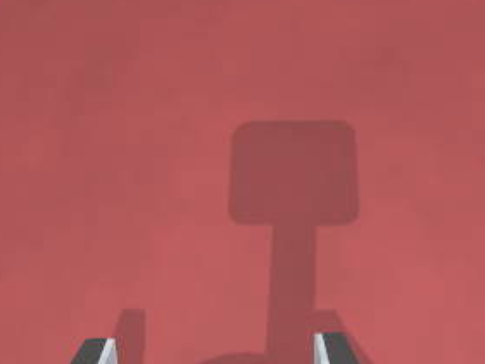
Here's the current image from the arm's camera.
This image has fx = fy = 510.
The range from the camera to the point at (401, 229) is 200 mm.
The range from the camera to the point at (441, 314) is 182 mm.
The range from the camera to the point at (439, 357) is 175 mm.
The range from the camera to the point at (30, 90) is 262 mm.
The range from the camera to the point at (62, 97) is 257 mm.
The range from the camera to the point at (199, 75) is 253 mm.
